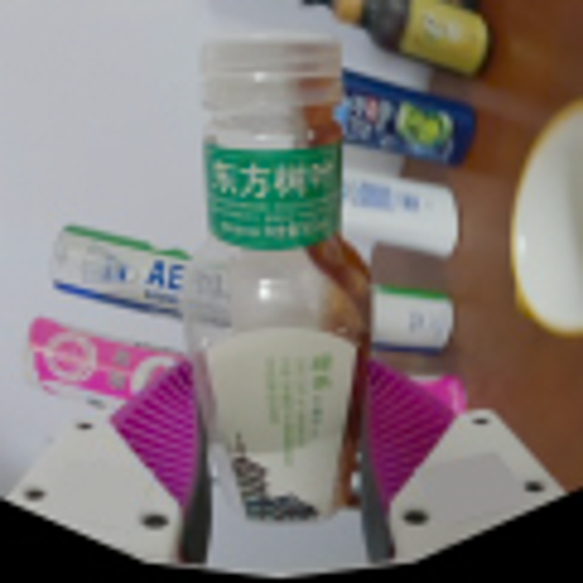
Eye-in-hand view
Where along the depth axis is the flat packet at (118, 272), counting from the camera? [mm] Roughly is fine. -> 346 millimeters.
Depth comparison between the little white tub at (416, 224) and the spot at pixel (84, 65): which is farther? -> The spot at pixel (84, 65).
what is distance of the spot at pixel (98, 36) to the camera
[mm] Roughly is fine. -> 456 millimeters.
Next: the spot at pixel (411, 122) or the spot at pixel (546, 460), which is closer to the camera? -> The spot at pixel (546, 460).
